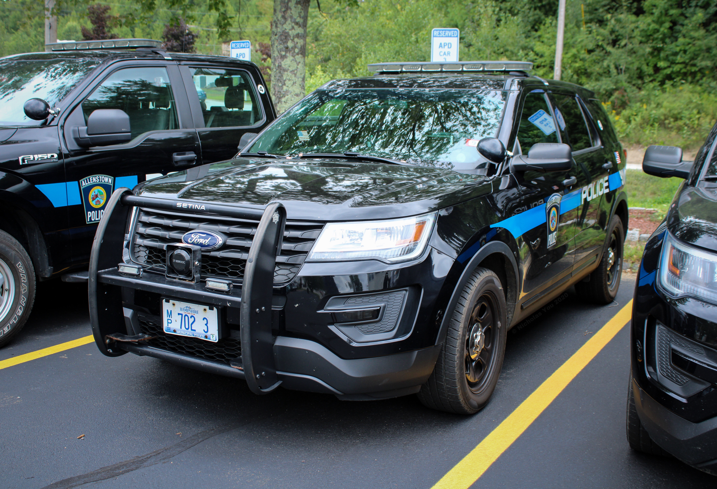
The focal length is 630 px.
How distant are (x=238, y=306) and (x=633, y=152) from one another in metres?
19.0

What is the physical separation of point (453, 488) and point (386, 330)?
28.7 inches

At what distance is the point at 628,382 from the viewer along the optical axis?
3863mm

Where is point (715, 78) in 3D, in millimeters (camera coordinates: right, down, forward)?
(11627, -5420, 20594)

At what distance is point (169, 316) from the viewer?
3000 mm

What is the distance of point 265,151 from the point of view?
4.20 m

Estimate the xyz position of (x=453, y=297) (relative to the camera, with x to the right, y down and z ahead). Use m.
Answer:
(0.45, 0.25, 3.01)

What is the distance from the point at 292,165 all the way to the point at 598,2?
930 inches

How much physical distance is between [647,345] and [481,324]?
112 cm

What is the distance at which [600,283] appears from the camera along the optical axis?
5441 millimetres

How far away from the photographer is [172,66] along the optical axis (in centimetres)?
564

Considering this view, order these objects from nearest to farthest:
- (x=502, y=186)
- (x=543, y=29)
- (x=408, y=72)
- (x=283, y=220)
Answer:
1. (x=283, y=220)
2. (x=502, y=186)
3. (x=408, y=72)
4. (x=543, y=29)

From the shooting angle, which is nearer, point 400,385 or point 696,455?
point 696,455

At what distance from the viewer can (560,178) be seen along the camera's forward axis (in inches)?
169

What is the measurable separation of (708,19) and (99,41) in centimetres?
2108

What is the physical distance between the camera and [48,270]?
14.6 ft

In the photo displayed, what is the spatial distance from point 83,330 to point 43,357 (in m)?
0.58

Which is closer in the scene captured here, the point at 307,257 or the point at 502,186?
the point at 307,257

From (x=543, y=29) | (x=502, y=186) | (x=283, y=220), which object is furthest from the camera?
(x=543, y=29)

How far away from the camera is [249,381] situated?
107 inches

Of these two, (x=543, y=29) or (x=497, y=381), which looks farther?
(x=543, y=29)

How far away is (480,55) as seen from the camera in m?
27.2

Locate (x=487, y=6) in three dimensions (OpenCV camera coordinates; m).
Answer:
(5.71, -10.51, 27.92)
